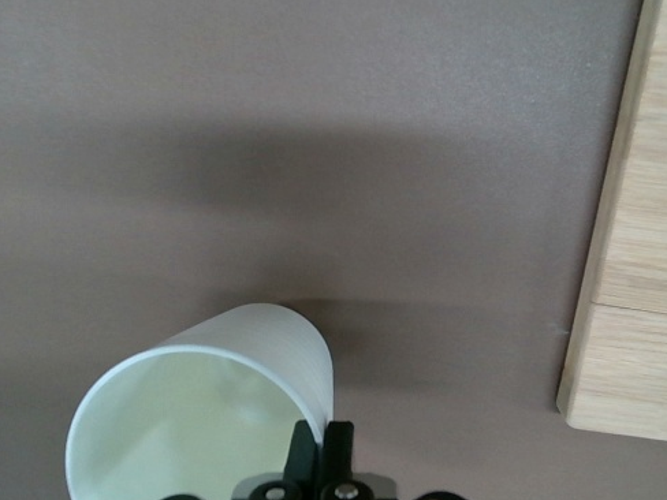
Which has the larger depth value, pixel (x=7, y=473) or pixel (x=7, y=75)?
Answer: Pixel (x=7, y=473)
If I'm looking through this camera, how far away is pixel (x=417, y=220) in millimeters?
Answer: About 212 mm
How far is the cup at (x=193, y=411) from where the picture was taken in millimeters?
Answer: About 207 mm
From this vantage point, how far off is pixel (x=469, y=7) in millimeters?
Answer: About 192 mm
